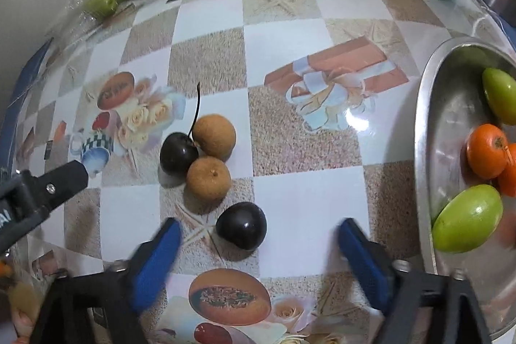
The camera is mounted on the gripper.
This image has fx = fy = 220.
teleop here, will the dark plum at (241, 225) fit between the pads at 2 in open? yep
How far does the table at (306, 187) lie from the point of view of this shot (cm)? 13
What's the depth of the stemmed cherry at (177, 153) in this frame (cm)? 12
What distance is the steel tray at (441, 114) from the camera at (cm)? 11
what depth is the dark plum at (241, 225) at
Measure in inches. 4
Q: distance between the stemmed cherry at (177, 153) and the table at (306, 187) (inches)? 3
